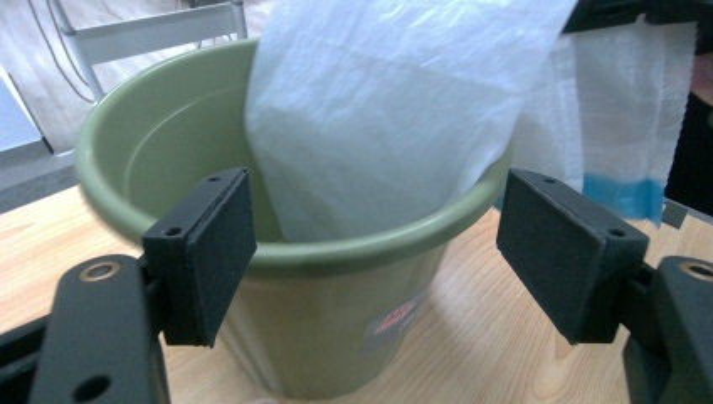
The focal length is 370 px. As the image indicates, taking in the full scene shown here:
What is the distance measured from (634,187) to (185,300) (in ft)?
0.791

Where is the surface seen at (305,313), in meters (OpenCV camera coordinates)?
(-0.023, 0.050, 0.164)

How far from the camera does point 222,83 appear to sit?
26.5 centimetres

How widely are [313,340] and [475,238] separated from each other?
261mm

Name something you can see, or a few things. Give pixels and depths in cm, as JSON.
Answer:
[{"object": "bag", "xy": [379, 108], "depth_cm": 19.1}]

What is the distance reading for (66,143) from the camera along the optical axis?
1523 mm

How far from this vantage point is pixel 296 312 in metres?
0.163

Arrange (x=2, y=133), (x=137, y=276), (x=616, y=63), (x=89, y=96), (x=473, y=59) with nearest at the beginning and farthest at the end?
1. (x=137, y=276)
2. (x=473, y=59)
3. (x=616, y=63)
4. (x=2, y=133)
5. (x=89, y=96)

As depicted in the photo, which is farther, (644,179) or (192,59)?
(192,59)

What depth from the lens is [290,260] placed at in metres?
0.126

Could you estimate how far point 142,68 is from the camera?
210.8 cm

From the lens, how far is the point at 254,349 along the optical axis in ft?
0.670

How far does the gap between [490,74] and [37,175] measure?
176.2 centimetres

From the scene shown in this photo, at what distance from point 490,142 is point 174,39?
1.988 m

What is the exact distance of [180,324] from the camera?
0.074m

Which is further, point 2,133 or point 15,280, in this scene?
point 2,133

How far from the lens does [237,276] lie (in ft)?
0.314

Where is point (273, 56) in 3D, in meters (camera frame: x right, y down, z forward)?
(-0.054, -0.095, 0.237)
